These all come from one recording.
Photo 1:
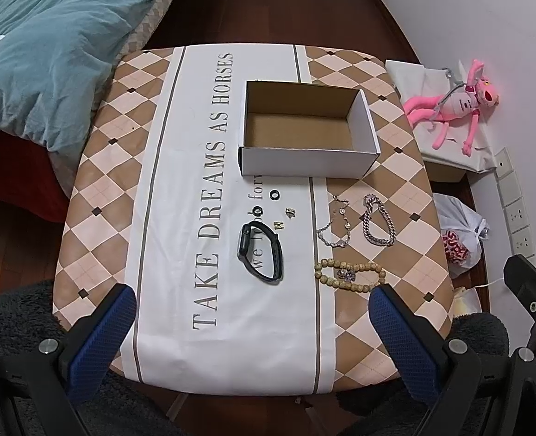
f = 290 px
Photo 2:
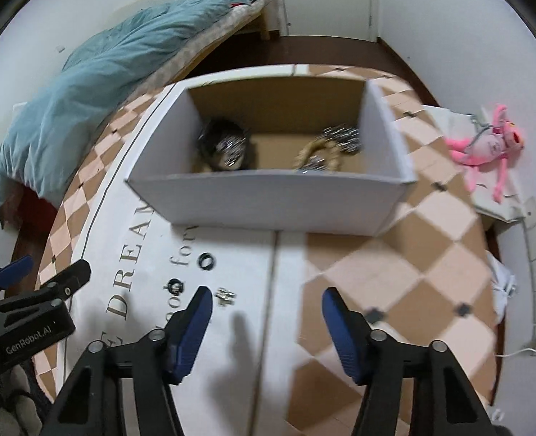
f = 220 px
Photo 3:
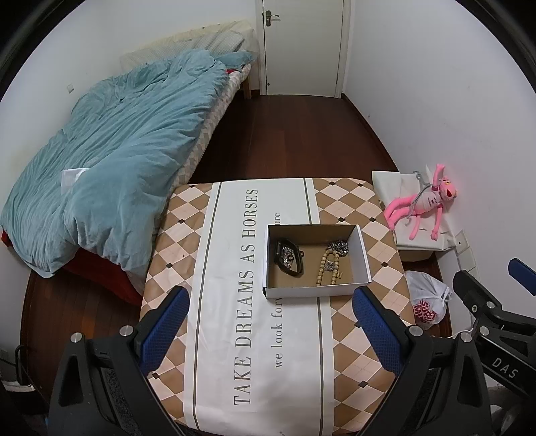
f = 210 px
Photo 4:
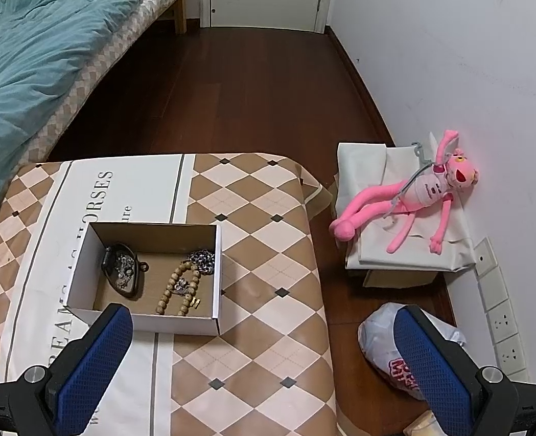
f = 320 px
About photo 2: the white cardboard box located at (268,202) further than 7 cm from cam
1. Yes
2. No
1. Yes

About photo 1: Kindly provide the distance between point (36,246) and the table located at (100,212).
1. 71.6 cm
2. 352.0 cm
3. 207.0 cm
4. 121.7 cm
1. 71.6 cm

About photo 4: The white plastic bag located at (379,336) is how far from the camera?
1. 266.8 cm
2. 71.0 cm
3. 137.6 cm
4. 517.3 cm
2. 71.0 cm

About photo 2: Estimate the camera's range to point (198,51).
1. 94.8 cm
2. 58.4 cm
2. 58.4 cm

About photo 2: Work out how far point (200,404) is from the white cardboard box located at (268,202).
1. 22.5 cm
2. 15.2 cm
2. 15.2 cm

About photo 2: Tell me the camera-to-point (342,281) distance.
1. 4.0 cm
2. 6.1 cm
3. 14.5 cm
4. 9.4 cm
3. 14.5 cm

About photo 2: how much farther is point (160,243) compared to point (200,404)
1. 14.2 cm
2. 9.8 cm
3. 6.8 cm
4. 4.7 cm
3. 6.8 cm

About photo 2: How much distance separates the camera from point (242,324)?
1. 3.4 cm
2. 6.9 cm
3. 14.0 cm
3. 14.0 cm

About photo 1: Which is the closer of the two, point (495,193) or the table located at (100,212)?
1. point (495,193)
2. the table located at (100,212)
2. the table located at (100,212)

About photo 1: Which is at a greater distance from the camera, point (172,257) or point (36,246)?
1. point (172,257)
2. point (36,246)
2. point (36,246)

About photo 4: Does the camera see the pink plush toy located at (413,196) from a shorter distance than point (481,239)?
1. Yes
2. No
2. No

